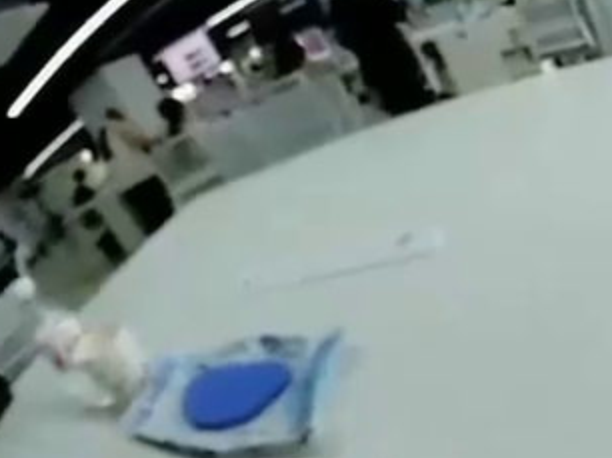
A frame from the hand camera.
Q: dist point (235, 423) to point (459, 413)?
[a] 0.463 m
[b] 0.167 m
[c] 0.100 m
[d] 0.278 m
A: b
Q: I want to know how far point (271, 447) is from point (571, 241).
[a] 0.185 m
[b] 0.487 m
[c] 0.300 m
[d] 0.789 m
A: c
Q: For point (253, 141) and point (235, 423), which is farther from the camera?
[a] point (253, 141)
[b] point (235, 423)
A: a
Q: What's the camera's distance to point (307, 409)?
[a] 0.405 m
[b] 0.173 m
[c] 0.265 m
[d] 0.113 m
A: c
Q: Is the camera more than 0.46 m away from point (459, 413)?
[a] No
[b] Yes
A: a
